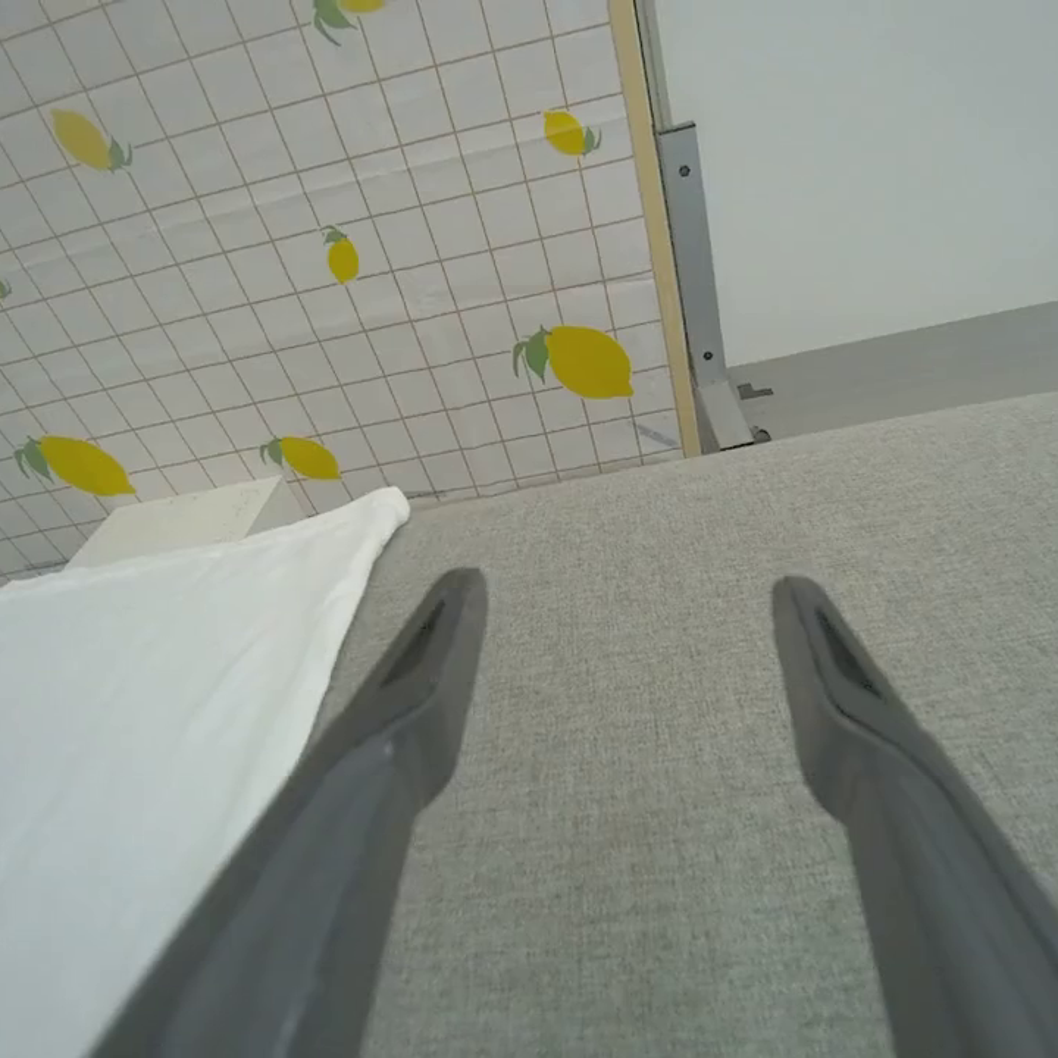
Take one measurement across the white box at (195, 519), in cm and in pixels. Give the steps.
Actual span ~ 24.5 cm
Edge pixels: (87, 541), (296, 499)
Span in pixels = sqrt((296 - 87)**2 + (541 - 499)**2) = 213 px
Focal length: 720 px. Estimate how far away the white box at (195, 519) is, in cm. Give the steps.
Distance from the camera = focal length * actual span / span in pixels = 720 * 24.5 / 213 = 82.8 cm
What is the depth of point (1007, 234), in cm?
86.1
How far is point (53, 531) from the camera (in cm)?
88.3
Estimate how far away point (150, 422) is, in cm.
79.2
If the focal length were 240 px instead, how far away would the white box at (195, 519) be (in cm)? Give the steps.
Distance from the camera = focal length * actual span / span in pixels = 240 * 24.5 / 213 = 27.6 cm
